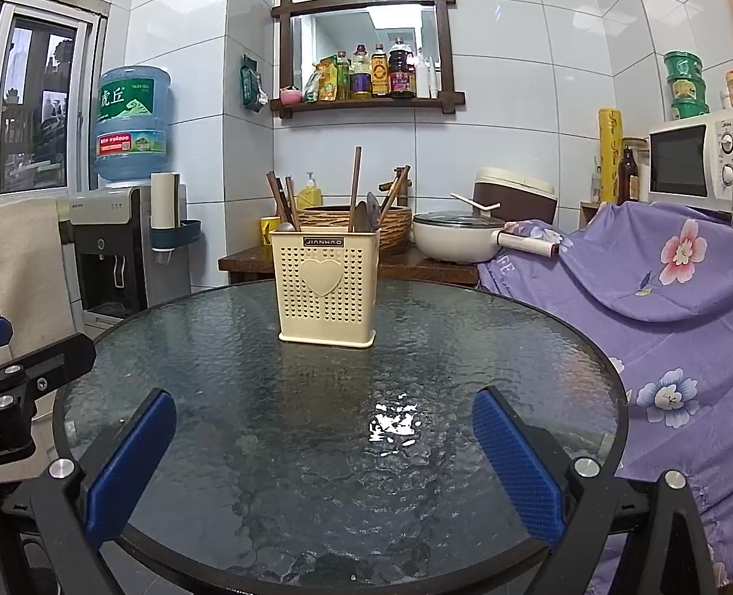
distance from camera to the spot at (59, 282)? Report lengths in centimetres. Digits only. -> 92
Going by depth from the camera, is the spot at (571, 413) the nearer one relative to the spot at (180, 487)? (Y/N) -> N.
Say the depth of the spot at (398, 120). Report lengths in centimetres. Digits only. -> 134
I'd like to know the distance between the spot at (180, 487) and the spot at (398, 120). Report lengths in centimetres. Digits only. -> 142
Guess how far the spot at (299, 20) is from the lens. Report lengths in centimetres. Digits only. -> 125
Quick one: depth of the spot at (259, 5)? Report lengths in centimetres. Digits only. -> 112
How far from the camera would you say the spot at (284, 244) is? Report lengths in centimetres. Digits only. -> 47
